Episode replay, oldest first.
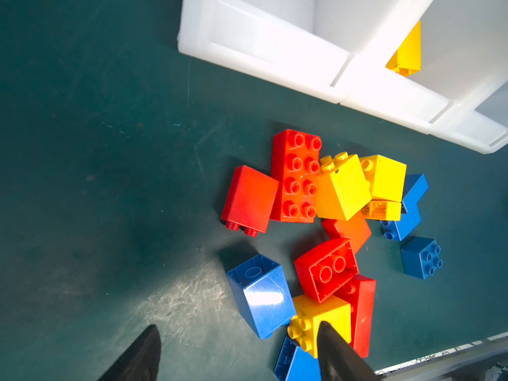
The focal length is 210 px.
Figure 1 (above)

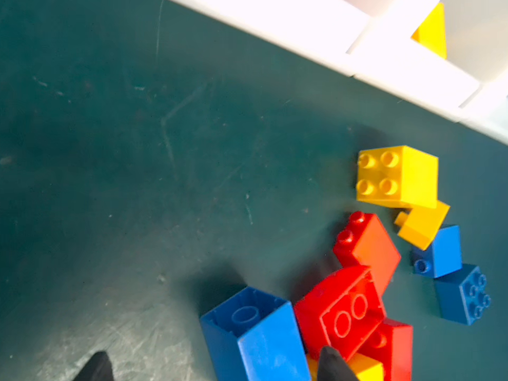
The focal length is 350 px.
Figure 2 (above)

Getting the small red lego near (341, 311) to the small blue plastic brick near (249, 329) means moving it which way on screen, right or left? left
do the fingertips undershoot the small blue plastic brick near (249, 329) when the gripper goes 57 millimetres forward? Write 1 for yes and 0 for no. 0
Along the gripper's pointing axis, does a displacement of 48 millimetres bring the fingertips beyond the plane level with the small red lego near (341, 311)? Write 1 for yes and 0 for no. 0
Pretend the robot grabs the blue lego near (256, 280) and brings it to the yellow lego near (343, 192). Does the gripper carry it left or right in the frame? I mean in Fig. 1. right
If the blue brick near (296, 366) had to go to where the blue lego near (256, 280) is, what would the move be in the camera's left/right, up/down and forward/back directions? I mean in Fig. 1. 37 millimetres left, 78 millimetres up and 35 millimetres back
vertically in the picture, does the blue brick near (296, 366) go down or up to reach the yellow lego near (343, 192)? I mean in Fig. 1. up
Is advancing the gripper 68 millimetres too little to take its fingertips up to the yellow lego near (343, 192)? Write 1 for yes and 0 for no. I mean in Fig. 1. 1
